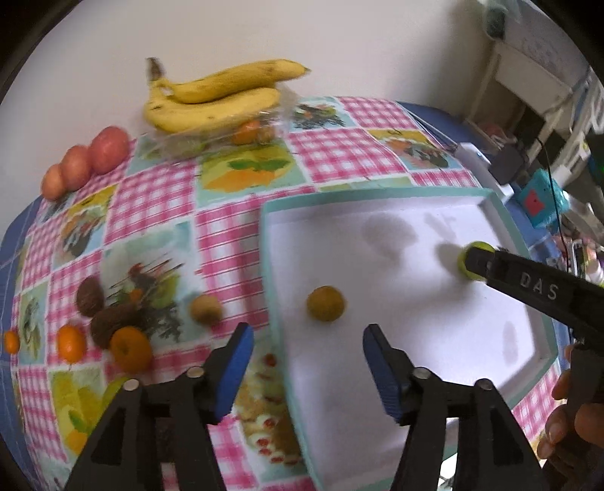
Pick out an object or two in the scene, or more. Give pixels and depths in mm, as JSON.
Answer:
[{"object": "small yellow-brown fruit", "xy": [325, 308], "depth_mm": 153}, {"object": "white tray", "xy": [396, 196], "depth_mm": 207}]

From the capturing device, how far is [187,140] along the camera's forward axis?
20.9 cm

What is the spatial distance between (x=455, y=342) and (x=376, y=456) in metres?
0.116

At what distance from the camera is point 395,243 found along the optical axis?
0.203 metres

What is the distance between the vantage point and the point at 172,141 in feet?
0.665

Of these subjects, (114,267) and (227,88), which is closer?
(114,267)

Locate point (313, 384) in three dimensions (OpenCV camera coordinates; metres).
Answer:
(0.005, 0.084, 0.148)

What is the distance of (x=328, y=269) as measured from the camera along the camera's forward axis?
0.188 m

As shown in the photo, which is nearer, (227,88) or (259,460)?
(259,460)

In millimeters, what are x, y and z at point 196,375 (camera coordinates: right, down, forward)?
(-40, 40, 71)

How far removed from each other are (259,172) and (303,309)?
0.155m

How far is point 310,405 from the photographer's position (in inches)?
5.56

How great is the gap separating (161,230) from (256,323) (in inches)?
5.38

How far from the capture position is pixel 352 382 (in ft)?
0.492

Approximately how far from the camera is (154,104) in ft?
0.574

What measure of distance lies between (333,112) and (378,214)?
22.9 cm

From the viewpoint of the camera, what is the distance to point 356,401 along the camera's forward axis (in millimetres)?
144

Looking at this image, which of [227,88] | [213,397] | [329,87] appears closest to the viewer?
[213,397]
